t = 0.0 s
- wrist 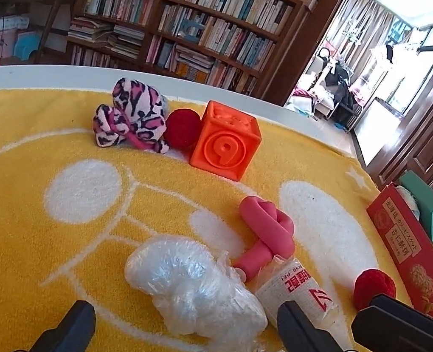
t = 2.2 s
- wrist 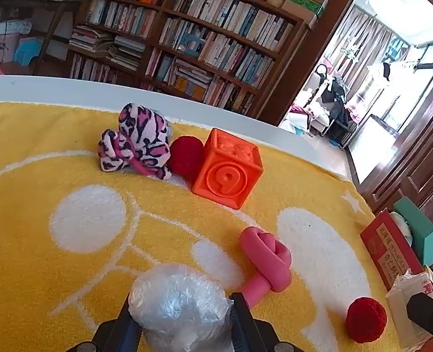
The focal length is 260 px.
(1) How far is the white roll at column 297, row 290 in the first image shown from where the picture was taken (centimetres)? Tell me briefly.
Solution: Roughly 12.9 cm.
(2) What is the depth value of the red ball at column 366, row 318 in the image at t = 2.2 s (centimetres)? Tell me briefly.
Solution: Somewhere near 16.9 cm.
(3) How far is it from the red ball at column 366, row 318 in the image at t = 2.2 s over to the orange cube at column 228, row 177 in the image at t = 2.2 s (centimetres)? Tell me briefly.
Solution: approx 17.8 cm
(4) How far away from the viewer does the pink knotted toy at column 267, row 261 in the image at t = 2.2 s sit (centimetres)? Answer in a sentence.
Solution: It's 17.7 cm away.
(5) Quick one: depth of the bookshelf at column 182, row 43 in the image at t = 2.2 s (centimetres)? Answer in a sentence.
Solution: The bookshelf at column 182, row 43 in the image at t = 2.2 s sits about 154.1 cm away.
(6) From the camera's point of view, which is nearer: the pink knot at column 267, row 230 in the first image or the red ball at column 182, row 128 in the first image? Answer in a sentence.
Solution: The pink knot is nearer the lens.
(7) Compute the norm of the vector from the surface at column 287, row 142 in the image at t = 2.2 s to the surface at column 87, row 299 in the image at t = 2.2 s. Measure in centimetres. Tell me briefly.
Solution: Close to 51.9 cm.
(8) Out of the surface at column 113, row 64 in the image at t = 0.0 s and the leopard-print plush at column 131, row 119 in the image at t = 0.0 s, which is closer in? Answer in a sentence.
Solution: The leopard-print plush at column 131, row 119 in the image at t = 0.0 s is closer.
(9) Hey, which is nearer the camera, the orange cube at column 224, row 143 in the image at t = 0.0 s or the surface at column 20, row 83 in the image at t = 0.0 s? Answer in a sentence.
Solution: The orange cube at column 224, row 143 in the image at t = 0.0 s is closer.
